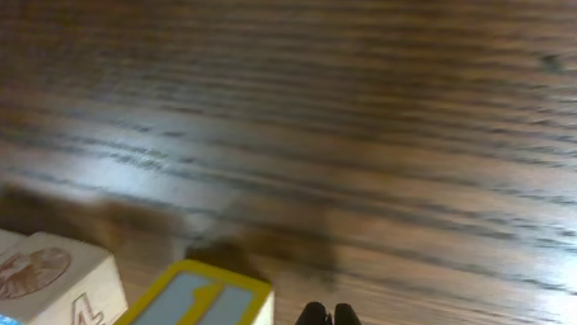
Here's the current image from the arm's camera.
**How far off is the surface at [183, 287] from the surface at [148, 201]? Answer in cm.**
2.5 centimetres

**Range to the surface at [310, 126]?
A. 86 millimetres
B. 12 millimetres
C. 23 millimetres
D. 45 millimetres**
A.

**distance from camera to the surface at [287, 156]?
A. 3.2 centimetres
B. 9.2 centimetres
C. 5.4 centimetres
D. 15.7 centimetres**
B.

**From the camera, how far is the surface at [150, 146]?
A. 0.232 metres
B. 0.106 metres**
B.

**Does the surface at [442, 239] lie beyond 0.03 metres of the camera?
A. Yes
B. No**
A.

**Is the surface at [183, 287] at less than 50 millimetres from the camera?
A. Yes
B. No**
B.

